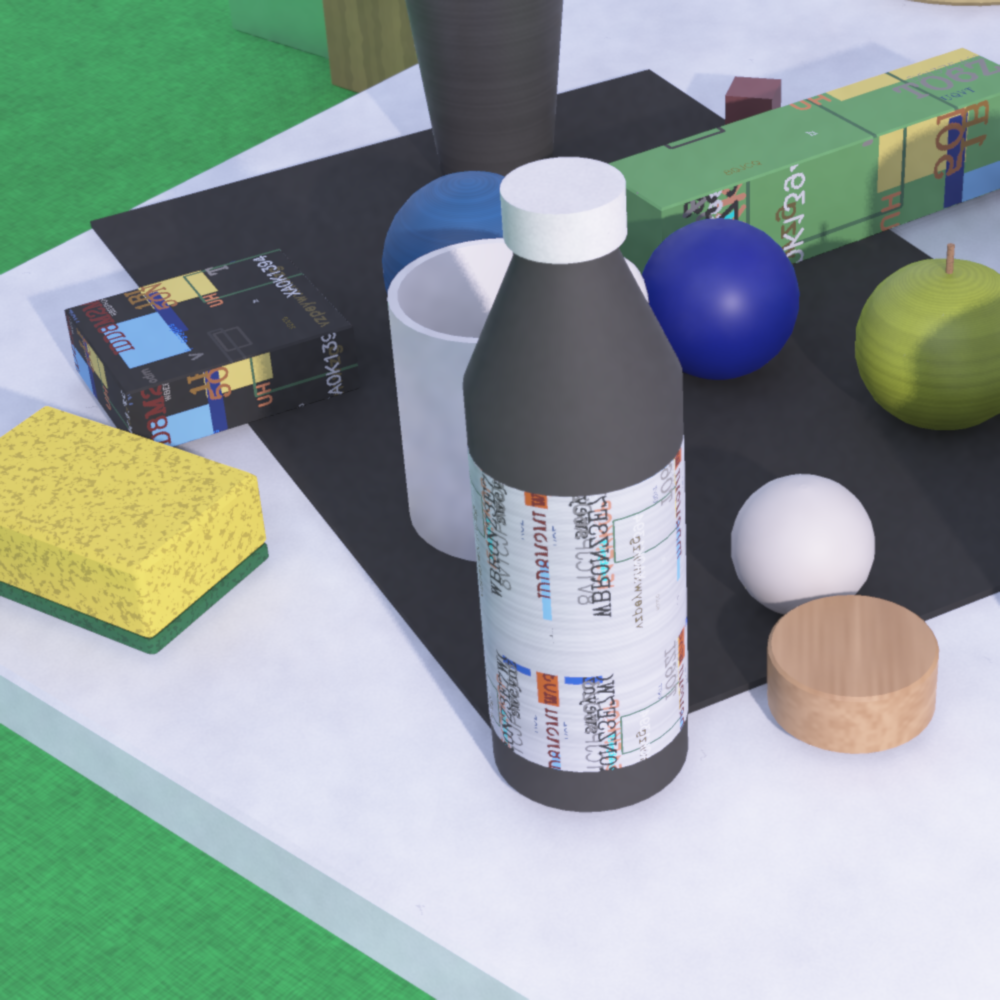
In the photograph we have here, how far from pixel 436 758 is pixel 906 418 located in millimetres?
213

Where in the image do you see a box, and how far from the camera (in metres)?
[829, 161], 0.825 metres

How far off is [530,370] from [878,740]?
16.1 cm

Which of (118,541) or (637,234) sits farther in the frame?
(637,234)

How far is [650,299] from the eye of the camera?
753 millimetres

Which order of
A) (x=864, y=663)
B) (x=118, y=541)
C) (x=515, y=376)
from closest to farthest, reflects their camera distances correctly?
(x=515, y=376), (x=864, y=663), (x=118, y=541)

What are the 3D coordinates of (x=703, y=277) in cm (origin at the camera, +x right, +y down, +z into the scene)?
(6.9, -7.6, 73.9)

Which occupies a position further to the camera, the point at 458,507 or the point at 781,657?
the point at 458,507

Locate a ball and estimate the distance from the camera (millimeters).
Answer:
[801, 542], 633 millimeters

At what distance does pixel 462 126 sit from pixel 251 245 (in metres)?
0.099

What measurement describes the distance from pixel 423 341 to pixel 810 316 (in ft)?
0.682

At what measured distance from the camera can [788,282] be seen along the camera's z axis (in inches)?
29.51

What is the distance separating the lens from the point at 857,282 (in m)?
0.827

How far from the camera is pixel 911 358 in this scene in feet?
2.327

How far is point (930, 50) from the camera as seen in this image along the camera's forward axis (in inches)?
39.62

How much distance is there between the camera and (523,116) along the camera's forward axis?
0.884 metres

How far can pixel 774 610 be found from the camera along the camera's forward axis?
0.653 m

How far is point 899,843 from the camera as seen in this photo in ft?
1.912

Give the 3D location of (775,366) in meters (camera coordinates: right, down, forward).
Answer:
(0.099, -0.048, 0.781)
